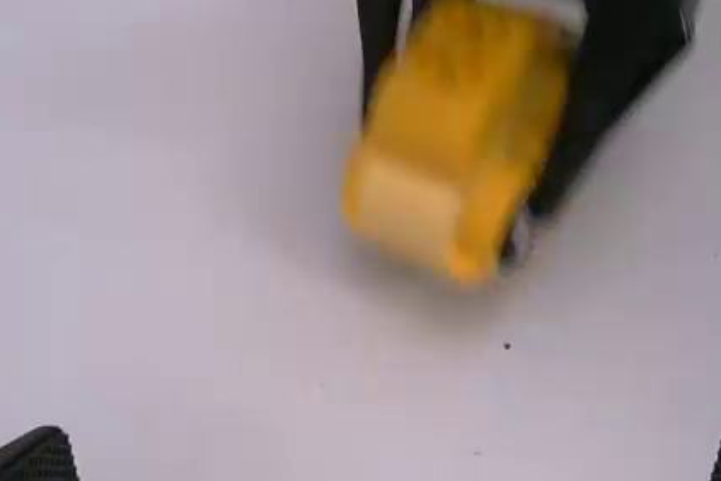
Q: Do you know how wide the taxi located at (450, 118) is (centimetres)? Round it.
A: 5 cm
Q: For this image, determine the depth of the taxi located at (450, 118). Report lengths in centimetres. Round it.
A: 18 cm
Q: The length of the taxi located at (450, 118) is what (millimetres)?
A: 81 mm
